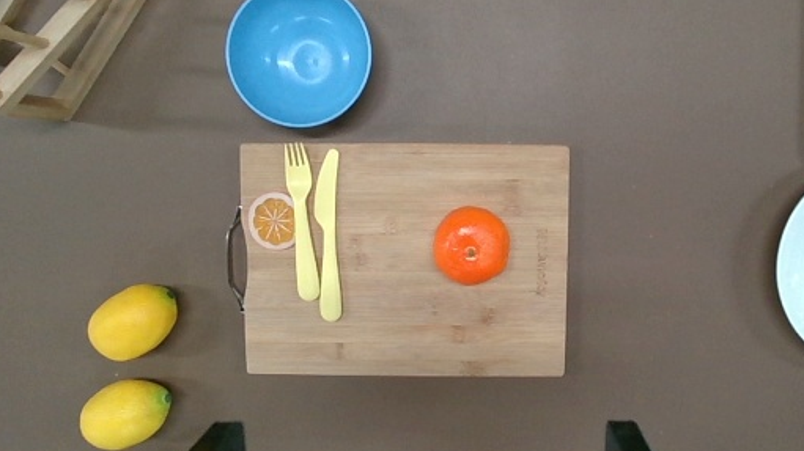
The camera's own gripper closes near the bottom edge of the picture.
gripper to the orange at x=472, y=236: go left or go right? Right
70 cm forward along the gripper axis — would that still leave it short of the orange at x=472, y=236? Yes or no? No
